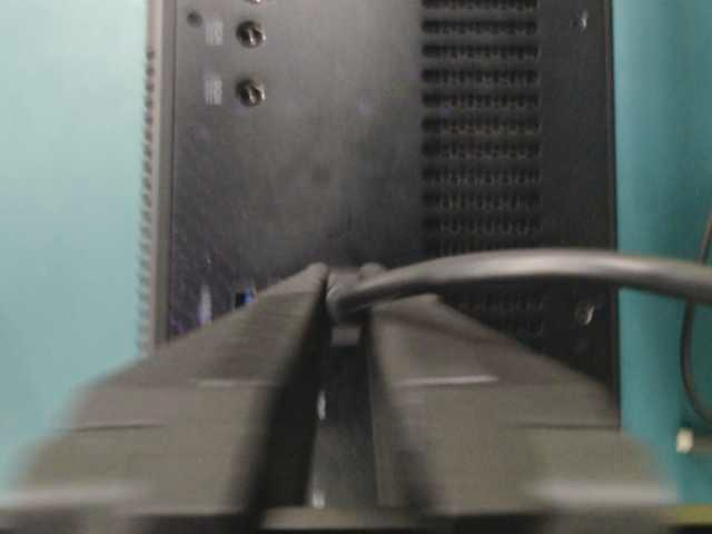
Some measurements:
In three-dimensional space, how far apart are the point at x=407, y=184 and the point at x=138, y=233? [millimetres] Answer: Approximately 210 millimetres
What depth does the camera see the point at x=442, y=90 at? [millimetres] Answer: Approximately 175 millimetres
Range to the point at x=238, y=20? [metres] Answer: Approximately 0.172 metres
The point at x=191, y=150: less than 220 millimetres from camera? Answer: Yes
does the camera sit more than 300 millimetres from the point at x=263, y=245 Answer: No
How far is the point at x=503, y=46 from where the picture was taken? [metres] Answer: Approximately 0.175 metres
